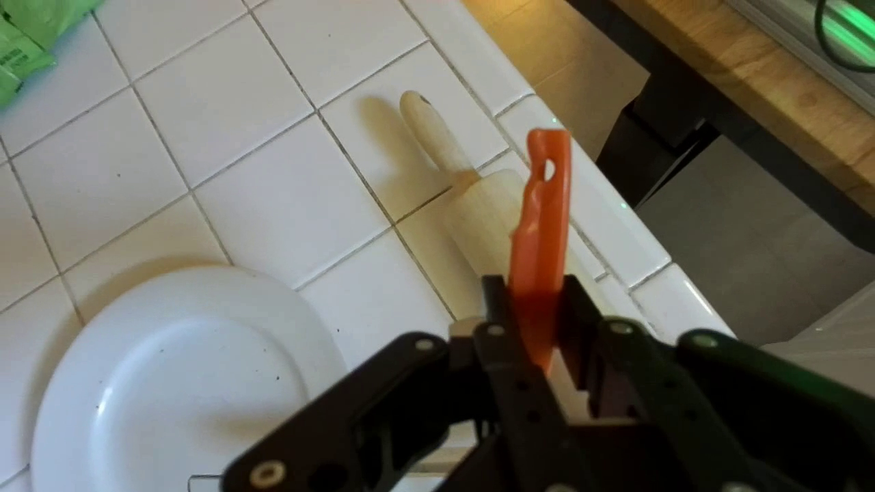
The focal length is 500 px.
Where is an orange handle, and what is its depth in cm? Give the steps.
Location: (539, 244)
Edges: (511, 246), (565, 252)
Span in pixels = sqrt((565 - 511)^2 + (252 - 246)^2) = 54 px
Real span: about 1.7 cm
Distance from the camera = focal length * real span / span in pixels = 500 * 1.7 / 54 = 15.7 cm
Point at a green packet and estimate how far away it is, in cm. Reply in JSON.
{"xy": [25, 59], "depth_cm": 40.5}
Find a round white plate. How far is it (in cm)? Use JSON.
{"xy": [205, 356], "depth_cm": 33.8}
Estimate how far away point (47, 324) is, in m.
0.37
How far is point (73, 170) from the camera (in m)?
0.40
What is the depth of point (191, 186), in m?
0.38
